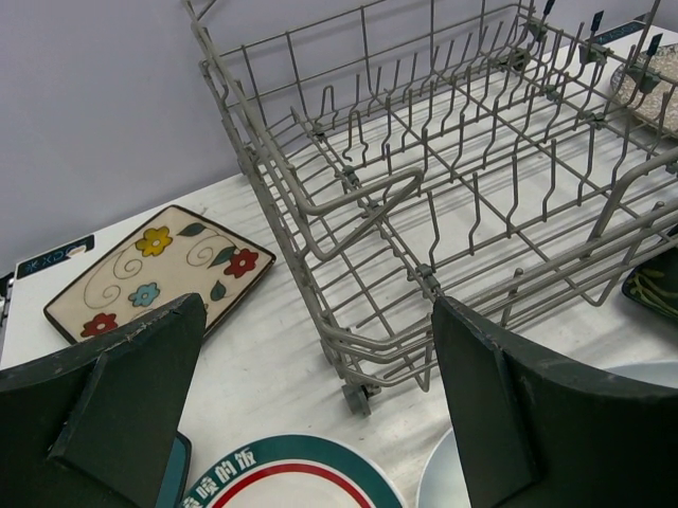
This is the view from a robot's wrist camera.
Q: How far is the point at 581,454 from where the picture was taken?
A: 6.1 centimetres
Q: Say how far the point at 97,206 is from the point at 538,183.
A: 58.6 centimetres
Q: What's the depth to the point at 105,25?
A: 45.5 centimetres
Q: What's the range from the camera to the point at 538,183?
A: 50.0 centimetres
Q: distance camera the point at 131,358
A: 9.8 centimetres
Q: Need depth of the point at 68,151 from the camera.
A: 52.1 centimetres
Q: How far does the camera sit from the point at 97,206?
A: 58.3 centimetres
